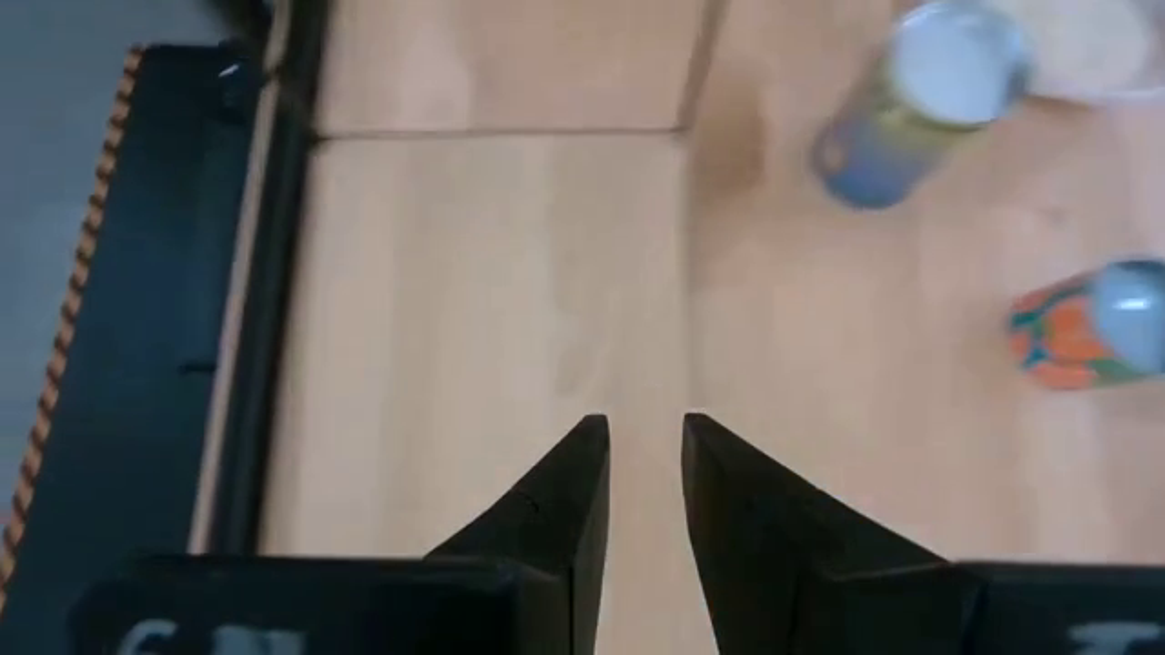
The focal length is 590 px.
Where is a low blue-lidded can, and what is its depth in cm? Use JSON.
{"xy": [943, 82], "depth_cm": 27.9}
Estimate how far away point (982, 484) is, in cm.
32.7
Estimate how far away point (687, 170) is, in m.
0.37
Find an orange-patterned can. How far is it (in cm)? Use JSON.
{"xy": [1085, 326], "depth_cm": 29.8}
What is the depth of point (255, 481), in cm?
31.0
